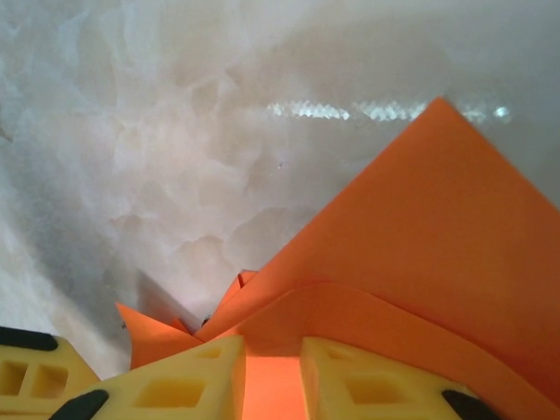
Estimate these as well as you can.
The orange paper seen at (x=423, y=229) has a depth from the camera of 64 mm.
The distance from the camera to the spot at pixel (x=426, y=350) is 67 mm.
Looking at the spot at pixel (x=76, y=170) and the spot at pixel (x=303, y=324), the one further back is the spot at pixel (x=76, y=170).
